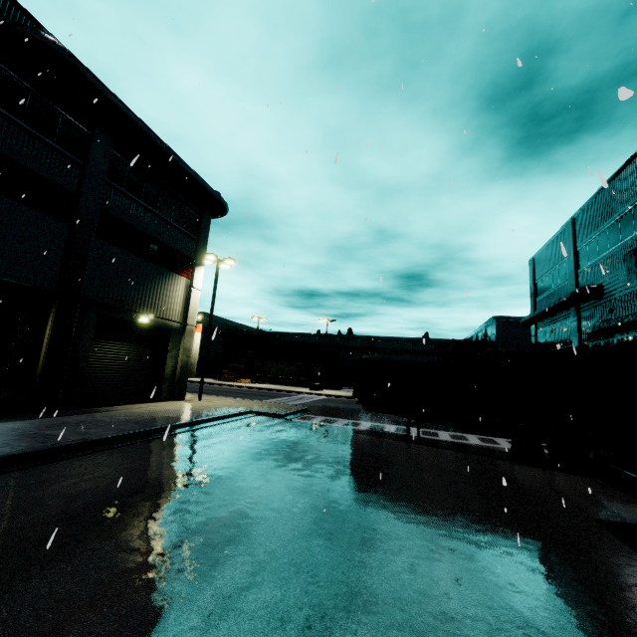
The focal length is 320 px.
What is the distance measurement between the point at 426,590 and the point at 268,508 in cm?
326

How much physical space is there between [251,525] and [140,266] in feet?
52.5

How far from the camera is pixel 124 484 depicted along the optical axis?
23.0 feet

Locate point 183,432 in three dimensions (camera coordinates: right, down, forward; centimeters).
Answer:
(-530, 448, 1252)

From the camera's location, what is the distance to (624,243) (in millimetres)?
17422

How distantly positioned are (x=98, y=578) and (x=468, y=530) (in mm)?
6064

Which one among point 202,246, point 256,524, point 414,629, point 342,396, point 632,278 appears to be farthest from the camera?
point 342,396

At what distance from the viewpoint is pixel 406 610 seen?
3865mm

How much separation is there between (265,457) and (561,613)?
7.67m

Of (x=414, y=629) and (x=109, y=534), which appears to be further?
(x=109, y=534)

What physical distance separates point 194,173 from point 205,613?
827 inches

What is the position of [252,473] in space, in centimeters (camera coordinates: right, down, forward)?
(-175, 409, 841)

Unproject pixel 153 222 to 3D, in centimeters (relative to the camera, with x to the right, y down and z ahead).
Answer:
(-945, -551, 1828)

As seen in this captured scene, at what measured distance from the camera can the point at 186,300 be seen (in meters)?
21.1

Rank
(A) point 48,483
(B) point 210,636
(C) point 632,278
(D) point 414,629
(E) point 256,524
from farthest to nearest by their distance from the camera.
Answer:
(C) point 632,278, (A) point 48,483, (E) point 256,524, (D) point 414,629, (B) point 210,636

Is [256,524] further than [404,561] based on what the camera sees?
Yes

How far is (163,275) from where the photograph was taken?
62.7ft

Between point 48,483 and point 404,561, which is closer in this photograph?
point 404,561

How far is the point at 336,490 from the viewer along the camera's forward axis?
25.2 feet

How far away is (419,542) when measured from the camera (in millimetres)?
5500

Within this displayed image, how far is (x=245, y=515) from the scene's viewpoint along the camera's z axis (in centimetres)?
602

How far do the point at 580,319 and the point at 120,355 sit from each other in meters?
28.8

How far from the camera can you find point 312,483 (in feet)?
26.3
